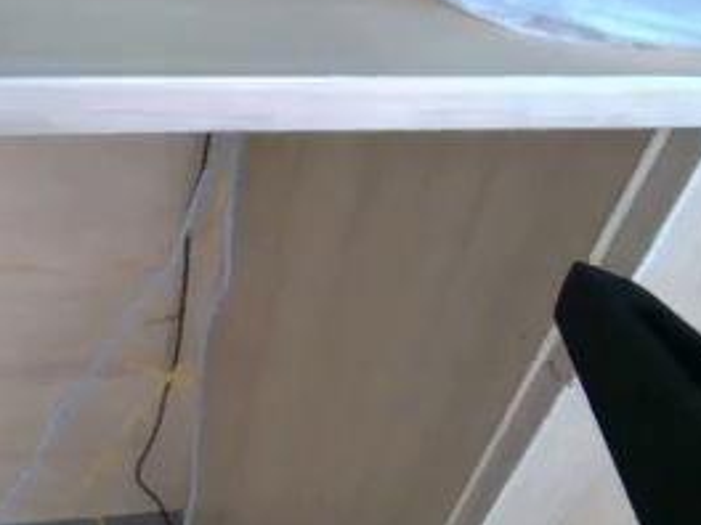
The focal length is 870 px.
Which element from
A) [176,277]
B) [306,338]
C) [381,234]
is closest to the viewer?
[381,234]

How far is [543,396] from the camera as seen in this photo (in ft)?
1.441

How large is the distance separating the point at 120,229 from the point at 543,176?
537 mm

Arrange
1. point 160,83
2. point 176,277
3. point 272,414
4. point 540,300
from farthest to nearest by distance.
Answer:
point 176,277, point 272,414, point 540,300, point 160,83

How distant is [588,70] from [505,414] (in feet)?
0.669

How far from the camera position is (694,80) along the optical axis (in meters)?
0.324

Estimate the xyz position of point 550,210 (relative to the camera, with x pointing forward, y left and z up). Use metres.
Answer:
(0.424, -0.087, 0.022)

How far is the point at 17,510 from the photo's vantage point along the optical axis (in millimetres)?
1091

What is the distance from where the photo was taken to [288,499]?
75.9 cm

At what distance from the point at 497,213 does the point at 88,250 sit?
0.527 meters

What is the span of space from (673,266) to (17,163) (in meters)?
0.589

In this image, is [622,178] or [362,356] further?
[362,356]

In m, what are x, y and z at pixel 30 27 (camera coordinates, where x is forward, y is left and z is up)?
(0.266, 0.098, 0.073)

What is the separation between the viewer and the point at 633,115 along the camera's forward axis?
0.325m

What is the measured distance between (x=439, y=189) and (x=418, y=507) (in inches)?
7.54

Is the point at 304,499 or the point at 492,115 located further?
the point at 304,499

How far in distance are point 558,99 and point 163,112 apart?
5.10 inches

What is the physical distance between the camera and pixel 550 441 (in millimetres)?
453

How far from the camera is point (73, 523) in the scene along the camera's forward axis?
112.2 cm

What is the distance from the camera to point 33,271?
0.862 meters

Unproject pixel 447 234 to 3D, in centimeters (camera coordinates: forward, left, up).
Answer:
(50.6, -5.1, 1.4)

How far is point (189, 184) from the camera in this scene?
0.859 meters
